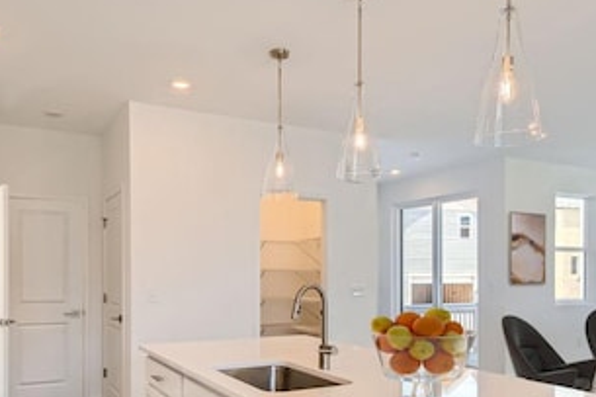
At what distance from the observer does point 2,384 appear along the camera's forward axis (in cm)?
426

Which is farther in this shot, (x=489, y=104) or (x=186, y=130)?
(x=186, y=130)

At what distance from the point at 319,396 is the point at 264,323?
447cm

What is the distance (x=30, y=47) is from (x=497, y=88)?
2.88 metres

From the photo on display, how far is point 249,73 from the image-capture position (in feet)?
13.4

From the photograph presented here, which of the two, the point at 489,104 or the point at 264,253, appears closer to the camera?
the point at 489,104

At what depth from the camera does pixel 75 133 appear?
227 inches

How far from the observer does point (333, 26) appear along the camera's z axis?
335 centimetres

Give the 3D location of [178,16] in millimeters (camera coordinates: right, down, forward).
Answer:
(-632, -947, 3278)

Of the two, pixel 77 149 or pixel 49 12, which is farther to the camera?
pixel 77 149

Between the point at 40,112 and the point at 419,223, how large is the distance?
5.23 m

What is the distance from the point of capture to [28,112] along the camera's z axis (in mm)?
5074

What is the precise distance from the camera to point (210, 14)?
3.25m

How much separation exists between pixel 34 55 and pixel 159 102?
1089 mm

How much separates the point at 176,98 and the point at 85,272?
210 cm

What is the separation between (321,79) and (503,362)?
4.06 meters

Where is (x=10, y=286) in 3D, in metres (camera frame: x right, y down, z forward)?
(-2.62, 0.83, 5.29)

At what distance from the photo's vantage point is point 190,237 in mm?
4788

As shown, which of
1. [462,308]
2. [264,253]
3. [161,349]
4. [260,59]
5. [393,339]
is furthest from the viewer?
[462,308]

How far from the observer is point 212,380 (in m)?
2.16

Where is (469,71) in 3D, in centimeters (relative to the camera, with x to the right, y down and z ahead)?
(119, -85, 406)

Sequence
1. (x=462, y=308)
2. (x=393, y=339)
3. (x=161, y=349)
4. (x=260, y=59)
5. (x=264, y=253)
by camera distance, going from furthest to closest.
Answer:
(x=462, y=308)
(x=264, y=253)
(x=260, y=59)
(x=161, y=349)
(x=393, y=339)

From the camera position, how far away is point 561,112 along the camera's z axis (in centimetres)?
498
